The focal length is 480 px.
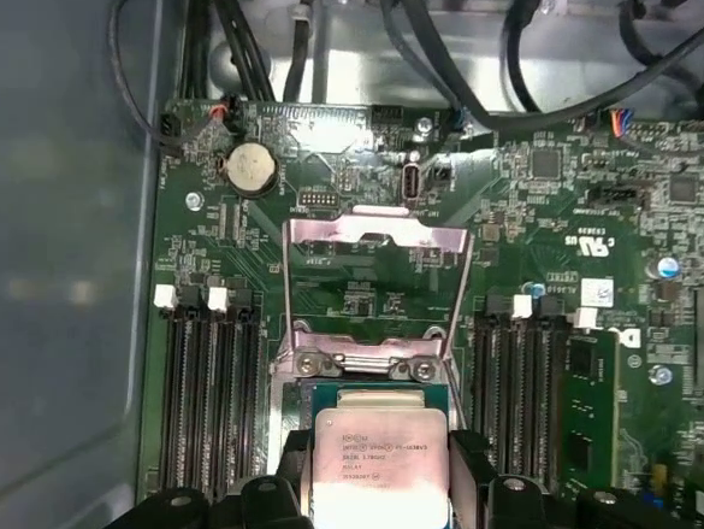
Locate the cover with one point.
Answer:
(377, 230)

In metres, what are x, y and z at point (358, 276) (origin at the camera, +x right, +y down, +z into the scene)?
(0.002, 0.005, 0.197)

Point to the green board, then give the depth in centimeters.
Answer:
[537, 274], 19.7 centimeters

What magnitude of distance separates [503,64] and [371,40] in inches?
2.41

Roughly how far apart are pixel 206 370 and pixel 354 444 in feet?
0.235

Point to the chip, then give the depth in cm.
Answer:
[377,466], 15.5 cm

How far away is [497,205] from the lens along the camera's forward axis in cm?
19.9

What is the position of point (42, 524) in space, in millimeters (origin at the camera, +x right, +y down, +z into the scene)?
(-91, 76, 138)

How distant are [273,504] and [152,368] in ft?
0.369

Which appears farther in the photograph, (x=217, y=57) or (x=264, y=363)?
(x=217, y=57)

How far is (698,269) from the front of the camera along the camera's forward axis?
196 mm

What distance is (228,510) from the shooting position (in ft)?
0.350

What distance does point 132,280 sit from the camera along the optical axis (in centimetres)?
18.8

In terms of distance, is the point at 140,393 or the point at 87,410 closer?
the point at 87,410

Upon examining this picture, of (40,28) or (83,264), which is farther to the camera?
(83,264)

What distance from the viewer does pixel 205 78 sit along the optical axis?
8.65 inches

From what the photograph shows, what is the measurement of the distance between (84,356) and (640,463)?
0.703 feet

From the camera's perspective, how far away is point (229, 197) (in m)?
0.200

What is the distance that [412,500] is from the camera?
15.2 centimetres

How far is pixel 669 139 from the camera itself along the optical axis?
0.201 metres
